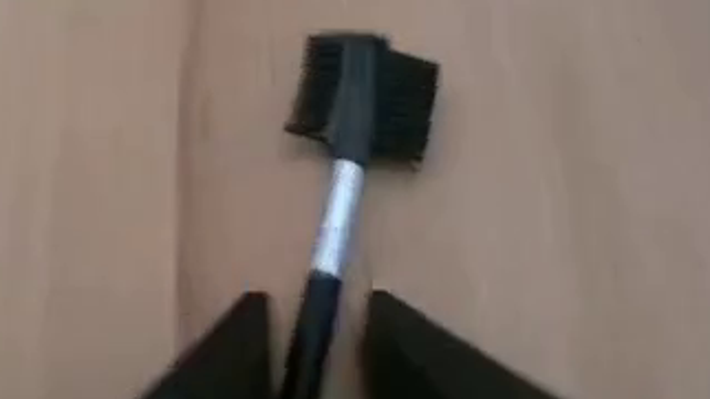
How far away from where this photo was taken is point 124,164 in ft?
0.349

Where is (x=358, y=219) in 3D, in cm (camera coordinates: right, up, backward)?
(0.0, -0.3, -10.9)

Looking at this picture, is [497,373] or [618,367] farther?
[618,367]

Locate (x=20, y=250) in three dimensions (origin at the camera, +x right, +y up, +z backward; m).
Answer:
(-0.048, -0.007, -0.098)

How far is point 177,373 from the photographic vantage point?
0.075m

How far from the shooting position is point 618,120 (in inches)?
4.99

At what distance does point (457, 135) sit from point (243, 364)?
0.057 metres

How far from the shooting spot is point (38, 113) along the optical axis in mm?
108

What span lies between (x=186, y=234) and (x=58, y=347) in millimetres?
24

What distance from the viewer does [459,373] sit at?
79 millimetres

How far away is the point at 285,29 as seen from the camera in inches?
4.83

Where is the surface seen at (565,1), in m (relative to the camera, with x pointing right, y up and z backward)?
(0.038, 0.036, -0.137)

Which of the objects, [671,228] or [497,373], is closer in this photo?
[497,373]

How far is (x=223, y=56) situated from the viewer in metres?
0.118

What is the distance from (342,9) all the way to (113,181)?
0.051 meters

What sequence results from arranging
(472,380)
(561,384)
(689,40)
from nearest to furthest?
(472,380)
(561,384)
(689,40)

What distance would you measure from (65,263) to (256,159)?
0.033 meters

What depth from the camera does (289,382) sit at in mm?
95

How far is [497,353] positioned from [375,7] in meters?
0.063

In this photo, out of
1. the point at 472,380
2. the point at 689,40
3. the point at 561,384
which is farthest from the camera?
the point at 689,40

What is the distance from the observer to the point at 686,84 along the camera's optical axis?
0.436 feet

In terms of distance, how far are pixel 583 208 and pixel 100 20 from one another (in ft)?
0.277

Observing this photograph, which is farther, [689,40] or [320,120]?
[689,40]
